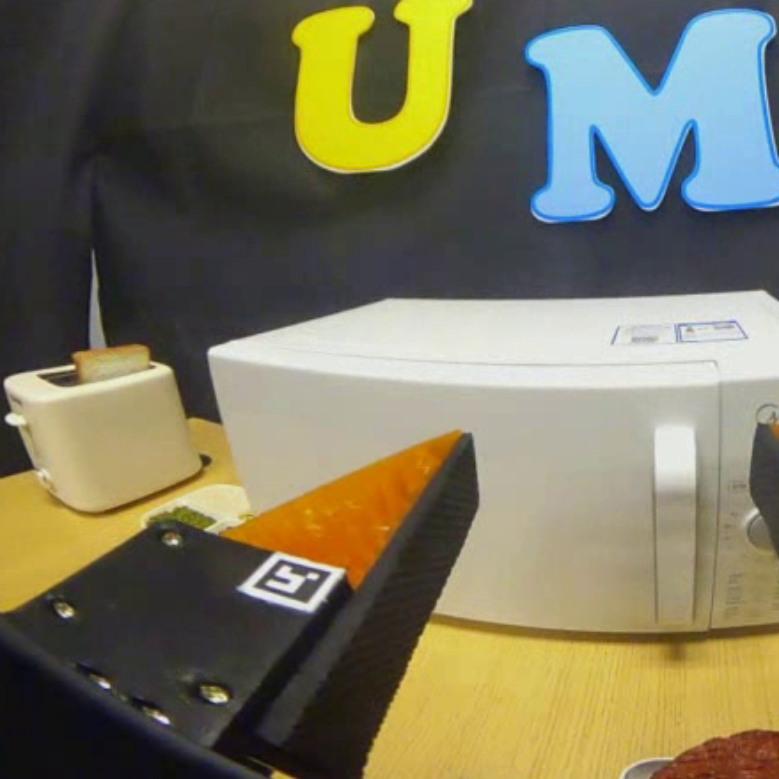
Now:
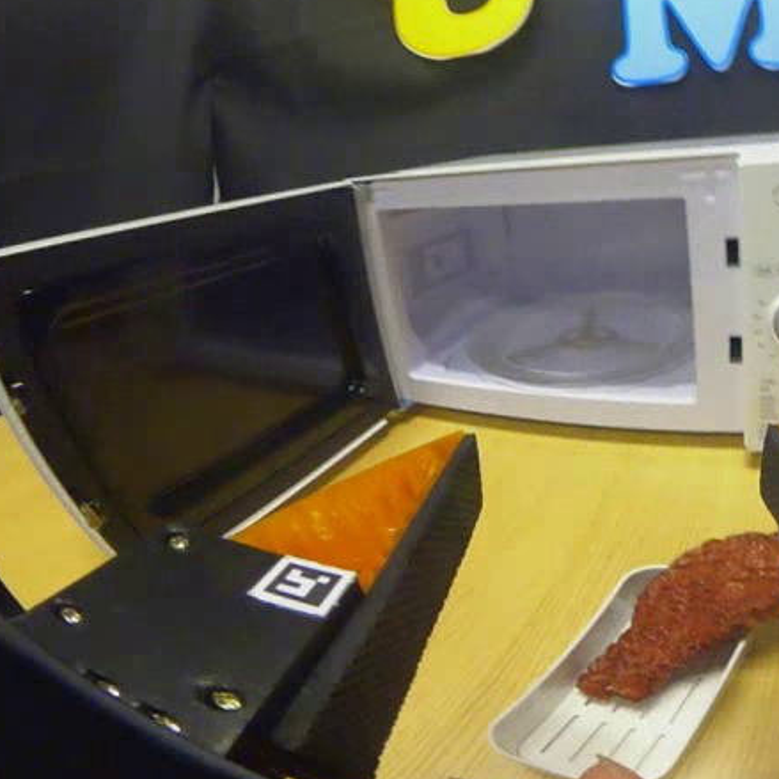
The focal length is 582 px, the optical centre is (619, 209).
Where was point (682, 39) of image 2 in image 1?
[609, 173]
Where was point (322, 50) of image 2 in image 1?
[215, 143]
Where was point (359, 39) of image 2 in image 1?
[255, 137]
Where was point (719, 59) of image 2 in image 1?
[648, 197]
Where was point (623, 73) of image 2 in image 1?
[543, 207]
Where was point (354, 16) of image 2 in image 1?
[252, 109]
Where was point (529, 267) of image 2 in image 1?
hidden
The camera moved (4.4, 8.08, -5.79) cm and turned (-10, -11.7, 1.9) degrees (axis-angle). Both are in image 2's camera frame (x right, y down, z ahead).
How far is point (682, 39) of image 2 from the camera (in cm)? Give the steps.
In image 1: (609, 173)
Lens distortion: too large to triangulate
Depth by eye ≈ 75.7 cm
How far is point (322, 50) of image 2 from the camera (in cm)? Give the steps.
In image 1: (215, 143)
Lens distortion: too large to triangulate
Depth by eye ≈ 91.7 cm
